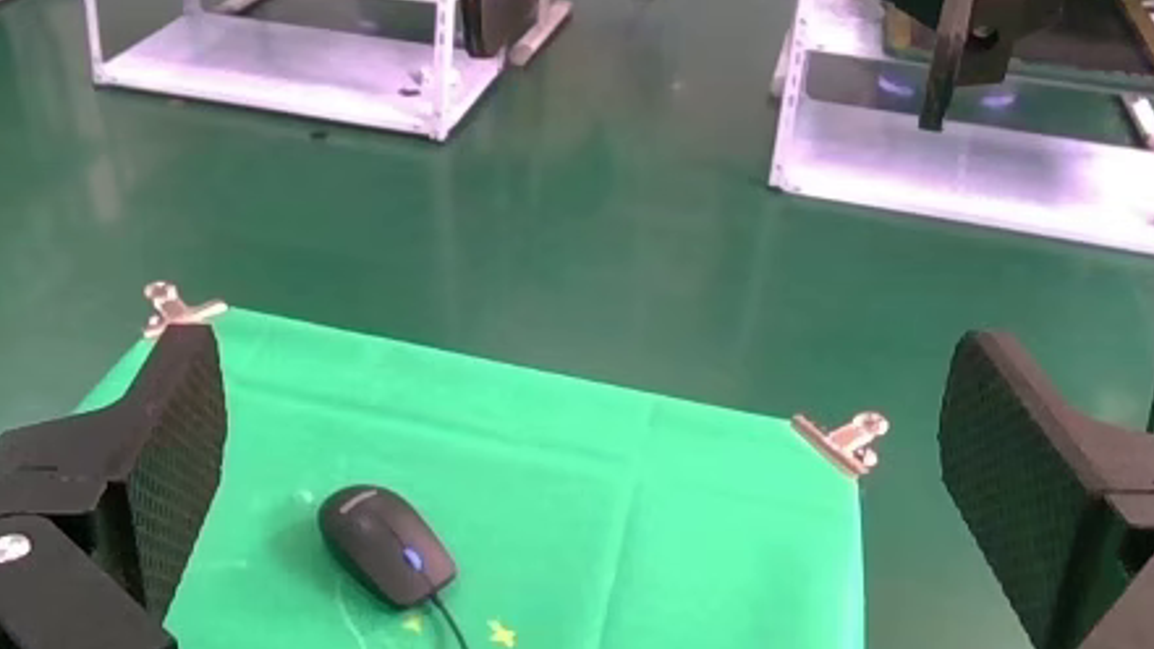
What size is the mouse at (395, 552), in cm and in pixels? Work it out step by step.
Physical size ~ 10.9 cm
Edge pixels: (334, 491), (436, 593)
Size in the image = sqrt((436 - 334)**2 + (593 - 491)**2) = 144 px
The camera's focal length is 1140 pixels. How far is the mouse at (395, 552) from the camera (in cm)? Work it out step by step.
Depth = focal length * physical size / size in the image = 1140 * 10.9 / 144 = 86.3 cm
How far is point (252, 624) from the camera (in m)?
0.80
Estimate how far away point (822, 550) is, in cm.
87.8
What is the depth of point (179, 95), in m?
2.87
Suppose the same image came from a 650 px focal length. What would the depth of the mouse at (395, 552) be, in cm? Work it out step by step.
Depth = focal length * physical size / size in the image = 650 * 10.9 / 144 = 49.2 cm
